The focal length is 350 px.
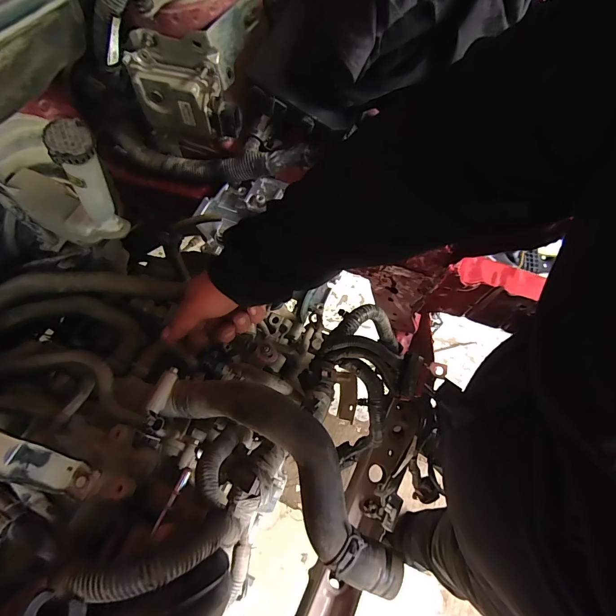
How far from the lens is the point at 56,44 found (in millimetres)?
409

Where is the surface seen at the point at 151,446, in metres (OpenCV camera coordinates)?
(-0.159, 0.141, 0.359)

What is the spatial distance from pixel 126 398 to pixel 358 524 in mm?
509

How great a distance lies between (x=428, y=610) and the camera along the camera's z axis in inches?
43.35

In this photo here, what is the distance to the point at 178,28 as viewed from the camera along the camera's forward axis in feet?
1.477

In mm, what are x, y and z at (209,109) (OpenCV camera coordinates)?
(-139, -279, 496)

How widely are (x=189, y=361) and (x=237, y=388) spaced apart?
0.151 m

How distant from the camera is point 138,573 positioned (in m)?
0.231

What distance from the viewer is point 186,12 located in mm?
435

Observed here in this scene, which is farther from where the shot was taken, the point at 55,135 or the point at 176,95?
the point at 176,95

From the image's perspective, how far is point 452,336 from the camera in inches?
56.05

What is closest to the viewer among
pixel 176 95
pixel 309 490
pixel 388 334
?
pixel 309 490

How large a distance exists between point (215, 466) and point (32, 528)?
0.515ft

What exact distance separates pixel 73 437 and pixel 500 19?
590 millimetres

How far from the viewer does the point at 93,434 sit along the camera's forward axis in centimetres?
33.7

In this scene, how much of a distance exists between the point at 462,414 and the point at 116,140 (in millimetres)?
679

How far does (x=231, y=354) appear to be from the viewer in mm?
554

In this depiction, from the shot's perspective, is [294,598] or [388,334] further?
[294,598]

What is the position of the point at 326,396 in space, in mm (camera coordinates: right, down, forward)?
(27, 129, 514)

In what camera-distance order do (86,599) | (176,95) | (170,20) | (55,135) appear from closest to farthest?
(86,599) < (55,135) < (170,20) < (176,95)

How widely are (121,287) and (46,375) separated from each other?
12.7 cm

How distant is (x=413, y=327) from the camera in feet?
2.720
